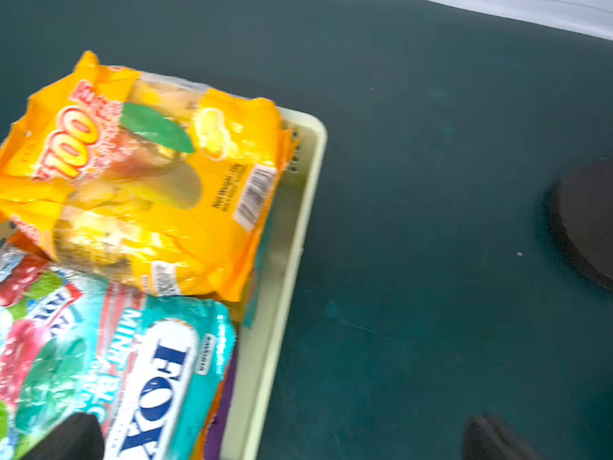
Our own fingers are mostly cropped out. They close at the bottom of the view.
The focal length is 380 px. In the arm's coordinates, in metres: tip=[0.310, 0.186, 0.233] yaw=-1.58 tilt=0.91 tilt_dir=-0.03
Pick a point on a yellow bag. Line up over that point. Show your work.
Yellow bag: pixel (138, 165)
Going straight down, the gripper lands at: (267, 425)
Gap right in the picture ≈ -0.088 m
Gap up in the picture ≈ 0.142 m
Picture right, in the arm's axes = (cos(yaw), sin(yaw)) = (cos(-1.58), sin(-1.58)) = (-0.009, -1.000)
Picture up, in the arm's axes = (-sin(yaw), cos(yaw)) = (1.000, -0.009)
Move = gap right · picture right + gap up · picture up = -0.088 · (-0.009, -1.000) + 0.142 · (1.000, -0.009) = (0.143, 0.087) m
Target = tip + move = (0.310, 0.186) + (0.143, 0.087) = (0.453, 0.273) m
Length of the move = √(0.143² + 0.087²) = 0.167 m
Lined up already (within 0.02 m)? 0.167 ≥ 0.02, so no
